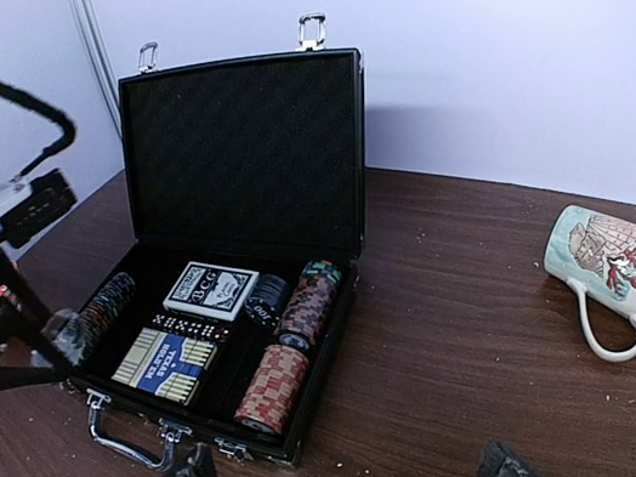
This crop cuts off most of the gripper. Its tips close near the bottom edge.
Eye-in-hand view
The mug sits 0.326 m from the gripper's fingertips.
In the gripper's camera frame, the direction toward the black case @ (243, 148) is up.
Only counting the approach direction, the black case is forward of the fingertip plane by 0.361 m.
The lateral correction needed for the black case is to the left.
